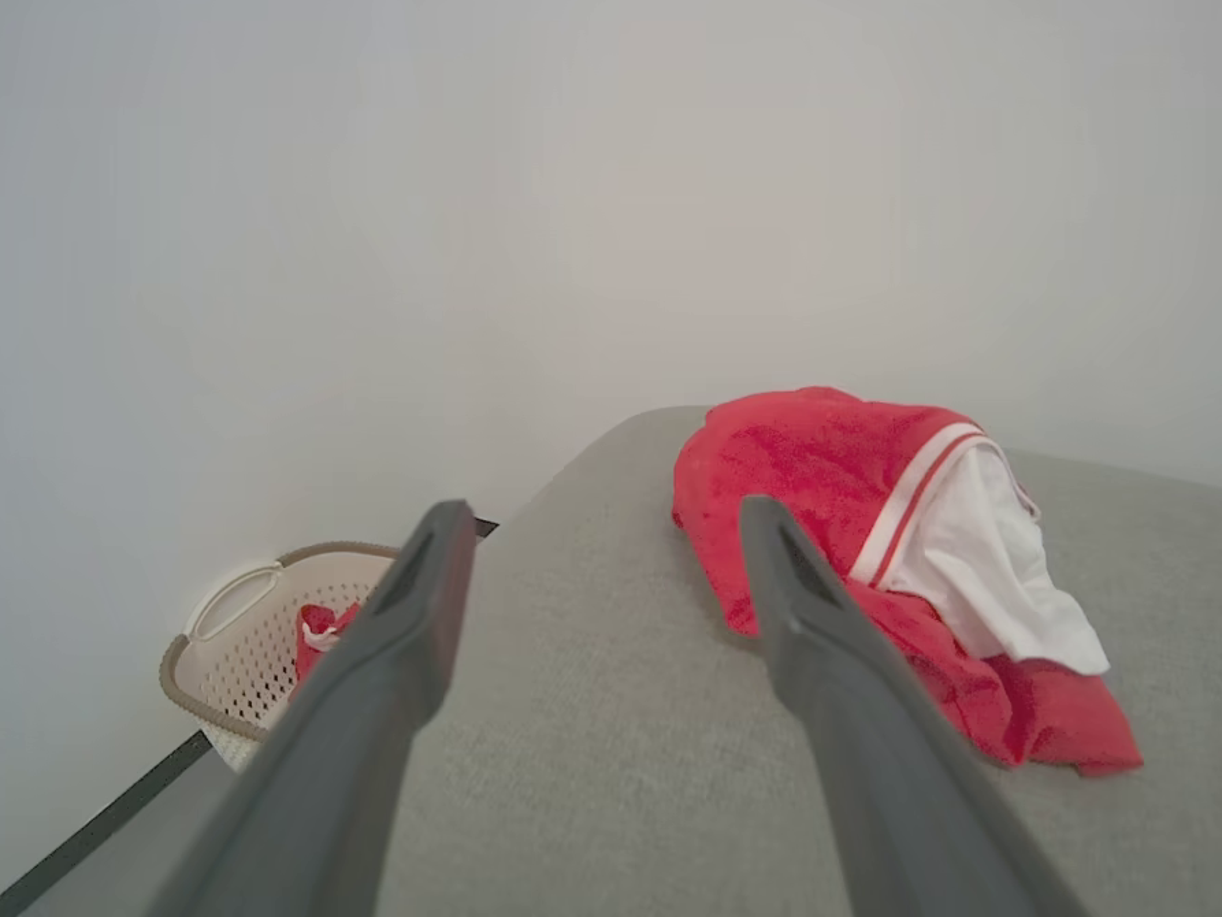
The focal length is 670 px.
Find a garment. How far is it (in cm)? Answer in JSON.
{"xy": [839, 482], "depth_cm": 33.2}
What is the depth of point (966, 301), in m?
0.612
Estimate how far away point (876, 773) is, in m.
0.065
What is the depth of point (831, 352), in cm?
68.1
